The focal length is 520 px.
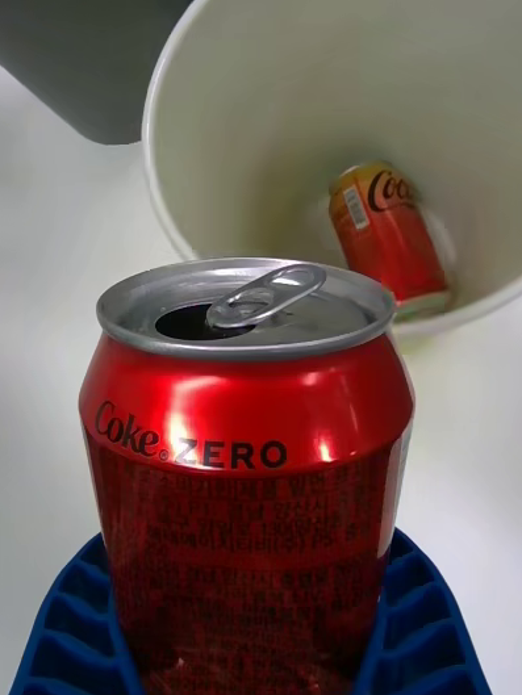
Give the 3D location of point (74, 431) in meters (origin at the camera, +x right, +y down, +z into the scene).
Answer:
(-0.173, 0.078, 0.472)

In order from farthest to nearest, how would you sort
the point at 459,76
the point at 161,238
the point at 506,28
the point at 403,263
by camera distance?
the point at 161,238 → the point at 403,263 → the point at 459,76 → the point at 506,28

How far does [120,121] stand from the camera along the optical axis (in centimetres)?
47.1

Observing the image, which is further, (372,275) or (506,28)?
(372,275)

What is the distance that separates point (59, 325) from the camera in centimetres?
49.7

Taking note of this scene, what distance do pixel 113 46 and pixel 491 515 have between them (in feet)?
1.49

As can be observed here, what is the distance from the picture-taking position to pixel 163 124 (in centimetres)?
25.2

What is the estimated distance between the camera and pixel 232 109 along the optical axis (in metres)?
0.30

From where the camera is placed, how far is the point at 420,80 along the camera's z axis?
0.32 m

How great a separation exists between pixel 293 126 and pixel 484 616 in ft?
1.26

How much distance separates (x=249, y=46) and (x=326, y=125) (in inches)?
4.09

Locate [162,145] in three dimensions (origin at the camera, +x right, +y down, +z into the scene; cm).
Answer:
(-4.8, -9.8, 25.1)

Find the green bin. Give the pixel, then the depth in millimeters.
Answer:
(333, 107), 352 millimeters

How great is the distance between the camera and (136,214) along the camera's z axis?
1.654ft

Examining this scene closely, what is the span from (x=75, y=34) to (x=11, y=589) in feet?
1.48

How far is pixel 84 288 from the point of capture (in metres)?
0.50

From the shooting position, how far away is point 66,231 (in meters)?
0.52

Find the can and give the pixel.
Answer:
(249, 488)

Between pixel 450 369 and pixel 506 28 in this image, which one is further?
pixel 450 369
